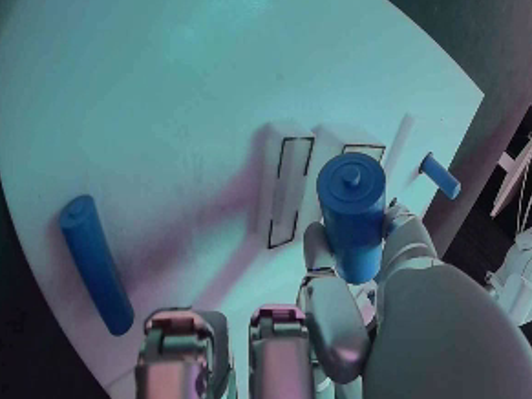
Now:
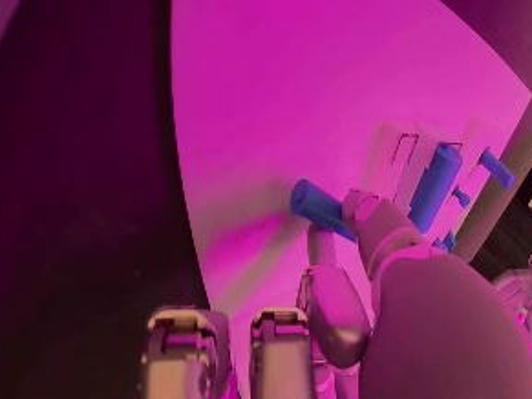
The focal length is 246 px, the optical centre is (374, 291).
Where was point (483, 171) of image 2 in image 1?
[426, 180]
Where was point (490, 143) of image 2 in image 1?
[433, 149]
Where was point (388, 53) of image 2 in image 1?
[256, 38]
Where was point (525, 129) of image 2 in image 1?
[479, 134]
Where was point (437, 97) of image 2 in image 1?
[347, 92]
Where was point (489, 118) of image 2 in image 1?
[428, 119]
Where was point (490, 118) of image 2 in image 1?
[431, 119]
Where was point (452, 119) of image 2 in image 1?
[375, 120]
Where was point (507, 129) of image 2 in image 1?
[455, 133]
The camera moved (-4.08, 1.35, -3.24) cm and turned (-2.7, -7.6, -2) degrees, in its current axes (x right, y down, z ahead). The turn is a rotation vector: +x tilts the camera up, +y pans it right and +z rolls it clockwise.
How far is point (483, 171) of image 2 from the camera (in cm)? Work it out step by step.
Match in image 1: (426, 180)
Lens distortion: too large to triangulate
Depth ≈ 29.7 cm
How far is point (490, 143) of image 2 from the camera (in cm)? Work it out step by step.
Match in image 1: (433, 149)
Lens distortion: too large to triangulate
Depth ≈ 25.7 cm
